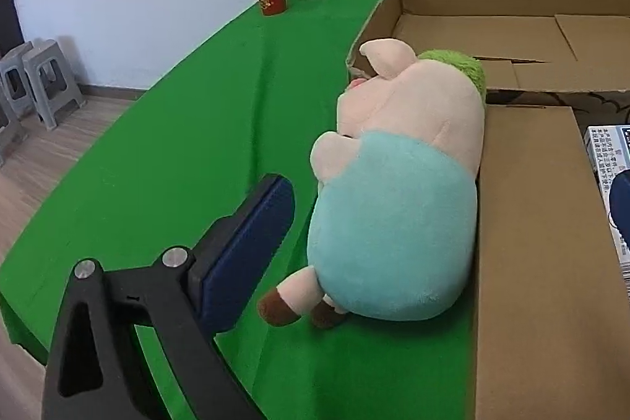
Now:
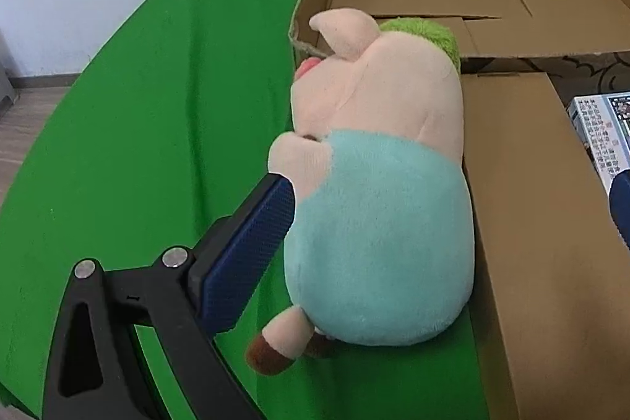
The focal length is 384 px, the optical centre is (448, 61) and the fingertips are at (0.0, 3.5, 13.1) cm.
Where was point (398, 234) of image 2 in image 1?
[405, 213]
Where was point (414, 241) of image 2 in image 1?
[418, 222]
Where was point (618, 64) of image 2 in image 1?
out of view
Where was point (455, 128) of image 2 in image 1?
[471, 140]
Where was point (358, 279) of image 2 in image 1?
[367, 250]
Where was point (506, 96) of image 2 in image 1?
[530, 123]
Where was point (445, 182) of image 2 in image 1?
[451, 177]
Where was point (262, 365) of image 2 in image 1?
[272, 317]
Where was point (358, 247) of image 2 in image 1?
[371, 221]
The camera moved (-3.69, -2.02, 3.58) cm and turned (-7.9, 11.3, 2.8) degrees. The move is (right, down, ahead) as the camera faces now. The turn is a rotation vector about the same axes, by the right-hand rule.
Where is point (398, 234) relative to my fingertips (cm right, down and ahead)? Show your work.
In image 1: (405, 213)
Lens distortion: noticeable, but triangulation still works here
Without the rotation = (405, 213) rotated by (7.9, -11.3, -2.8) degrees = (336, 163)
Disparity in y = 163 − 234 = -71 px
Pixels from centre = 163 − 61 = 102 px
Depth = (focal length × move down − pixels from centre × move ahead) / disparity = (384 × (-2.02) − 102 × 3.58) / (-71) = (-775.68 − 365.16) / (-71) = -1140.84 / (-71) = 16.1 cm
Right of the camera ≈ -2.3 cm
Down from the camera ≈ 7.9 cm
Offset = (right, down, depth) − fingertips = (-2.3, 7.9, 16.1) − (0.0, 3.5, 13.1) = (-2.3, 4.4, 3.0) cm
Between the fingers? no
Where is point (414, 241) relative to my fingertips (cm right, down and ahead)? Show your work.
In image 1: (418, 222)
Lens distortion: noticeable, but triangulation still works here
Without the rotation = (418, 222) rotated by (7.9, -11.3, -2.8) degrees = (349, 170)
Disparity in y = 170 − 241 = -71 px
Pixels from centre = 170 − 61 = 109 px
Depth = (focal length × move down − pixels from centre × move ahead) / disparity = (384 × (-2.02) − 109 × 3.58) / (-71) = (-775.68 − 390.22) / (-71) = -1165.9 / (-71) = 16.4 cm
Right of the camera ≈ -1.6 cm
Down from the camera ≈ 8.3 cm
Offset = (right, down, depth) − fingertips = (-1.6, 8.3, 16.4) − (0.0, 3.5, 13.1) = (-1.6, 4.8, 3.3) cm
Between the fingers? no
